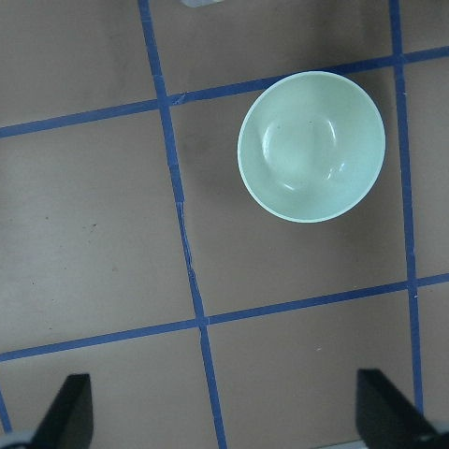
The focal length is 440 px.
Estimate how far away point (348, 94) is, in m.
0.398
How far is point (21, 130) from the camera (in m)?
0.437
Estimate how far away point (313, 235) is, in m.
0.472
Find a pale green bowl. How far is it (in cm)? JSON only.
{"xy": [311, 145], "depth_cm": 44.6}
